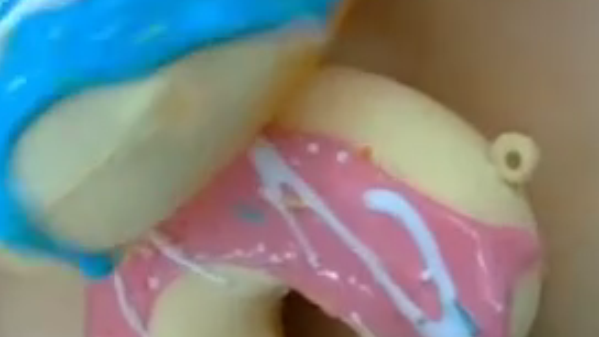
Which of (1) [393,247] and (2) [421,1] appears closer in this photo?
(1) [393,247]

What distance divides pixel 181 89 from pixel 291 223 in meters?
0.024

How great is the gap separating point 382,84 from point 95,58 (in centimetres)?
3.9

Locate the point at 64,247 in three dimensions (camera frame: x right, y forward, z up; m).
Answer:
(-0.030, 0.096, -0.011)

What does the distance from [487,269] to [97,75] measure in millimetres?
52

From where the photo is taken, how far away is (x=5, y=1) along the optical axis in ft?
0.300

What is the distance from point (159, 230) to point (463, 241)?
49 mm

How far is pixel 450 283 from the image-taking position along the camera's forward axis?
0.088m

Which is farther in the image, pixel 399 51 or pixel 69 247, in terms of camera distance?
pixel 399 51

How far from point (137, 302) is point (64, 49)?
4.5 centimetres

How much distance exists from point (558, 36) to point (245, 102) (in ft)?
0.155

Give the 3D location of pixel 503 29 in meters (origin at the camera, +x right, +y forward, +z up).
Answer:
(0.031, 0.110, 0.021)

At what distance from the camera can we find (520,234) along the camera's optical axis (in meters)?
0.091

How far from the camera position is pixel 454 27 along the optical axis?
0.377ft

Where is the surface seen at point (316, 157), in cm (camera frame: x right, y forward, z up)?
(0.2, 9.8, 0.1)

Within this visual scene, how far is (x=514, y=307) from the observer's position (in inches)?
3.48

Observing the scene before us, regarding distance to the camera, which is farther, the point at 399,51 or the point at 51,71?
the point at 399,51

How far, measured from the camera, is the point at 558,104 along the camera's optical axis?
104 mm

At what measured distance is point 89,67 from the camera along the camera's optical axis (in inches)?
3.40

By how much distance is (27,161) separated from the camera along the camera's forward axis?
0.090m

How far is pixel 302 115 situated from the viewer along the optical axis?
0.333 feet
